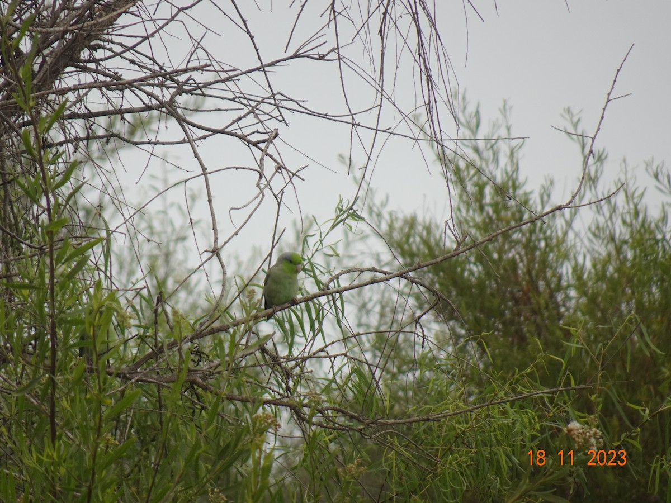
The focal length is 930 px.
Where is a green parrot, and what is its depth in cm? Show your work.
Position in the image: (282, 280)
Edges: (265, 318), (294, 252)
Span in the image = √((294 − 265)² + (318 − 252)²) = 72 px
Physical span ≈ 11.0 cm
Depth = focal length × physical span ÷ span in the image = 930 × 11.0 ÷ 72 = 142.1 cm
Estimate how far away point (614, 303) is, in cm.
188.1
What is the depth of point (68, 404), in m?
0.829
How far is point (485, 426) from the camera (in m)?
1.092
